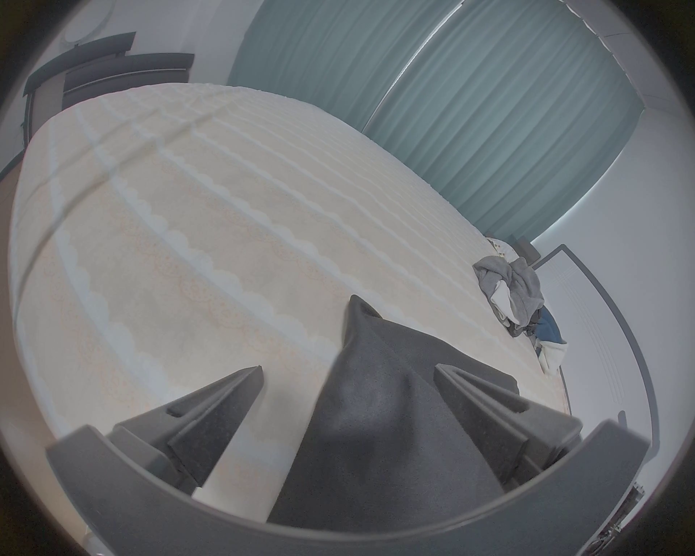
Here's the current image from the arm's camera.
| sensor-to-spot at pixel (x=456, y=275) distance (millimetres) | 356 |
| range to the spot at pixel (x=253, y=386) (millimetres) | 80 |
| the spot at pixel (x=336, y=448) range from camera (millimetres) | 80 |
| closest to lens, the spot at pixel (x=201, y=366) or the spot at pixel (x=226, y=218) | spot at pixel (x=201, y=366) |
